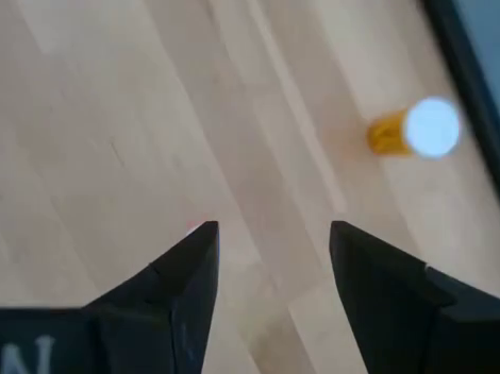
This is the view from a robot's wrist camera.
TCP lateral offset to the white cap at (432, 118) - Right: 14 centimeters
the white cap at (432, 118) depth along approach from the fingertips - 17 centimeters
